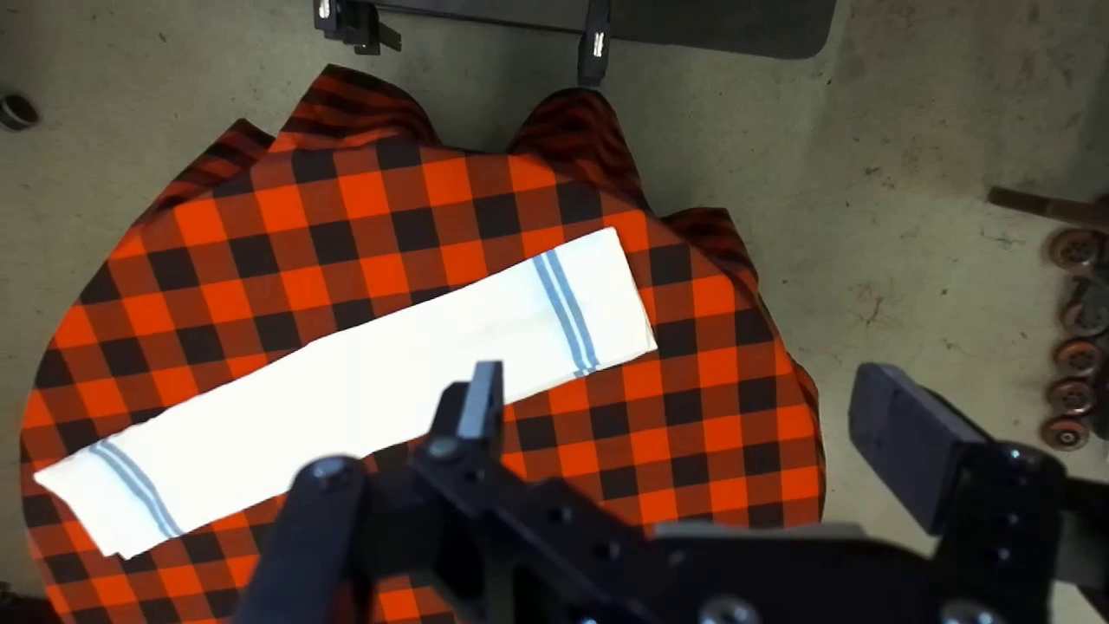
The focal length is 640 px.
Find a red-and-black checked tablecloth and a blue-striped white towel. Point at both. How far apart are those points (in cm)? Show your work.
Red-and-black checked tablecloth: pixel (716, 362), depth ≈ 67.7 cm
Blue-striped white towel: pixel (346, 385), depth ≈ 67.3 cm
Difference in the image plane ≈ 39.3 cm
Depth difference = 67.7 − 67.3 = 0.4 cm
Total distance = √(difference in the image plane² + depth difference²) = √(39.3² + 0.4²) = 39.3 cm
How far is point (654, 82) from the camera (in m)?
1.24
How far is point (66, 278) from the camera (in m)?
1.46
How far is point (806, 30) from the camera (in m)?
0.55
